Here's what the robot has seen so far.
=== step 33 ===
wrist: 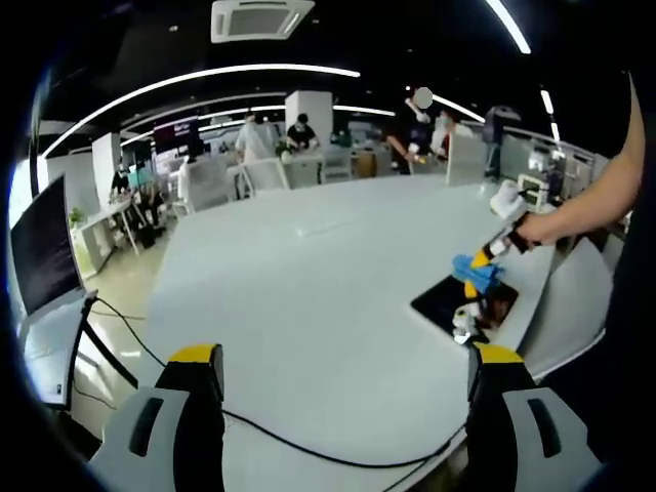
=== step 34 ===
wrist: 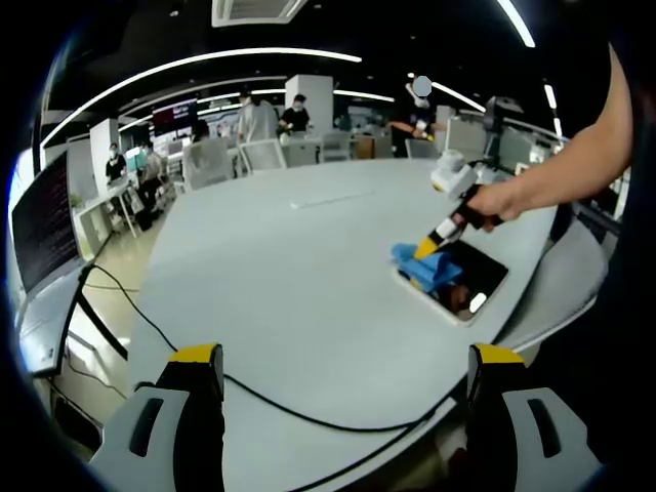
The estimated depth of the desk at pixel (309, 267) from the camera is 40.2 cm.
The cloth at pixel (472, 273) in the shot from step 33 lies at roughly 40.8 cm from the camera.
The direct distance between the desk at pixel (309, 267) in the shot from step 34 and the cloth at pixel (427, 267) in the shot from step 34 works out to 21.4 cm.
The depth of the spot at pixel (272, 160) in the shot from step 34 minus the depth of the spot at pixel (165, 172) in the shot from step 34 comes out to -135.3 cm.
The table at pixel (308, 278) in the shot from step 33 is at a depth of 45.2 cm.
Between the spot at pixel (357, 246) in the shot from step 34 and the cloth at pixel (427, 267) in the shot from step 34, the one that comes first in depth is the cloth at pixel (427, 267) in the shot from step 34.
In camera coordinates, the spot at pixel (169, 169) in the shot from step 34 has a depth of 319.7 cm.
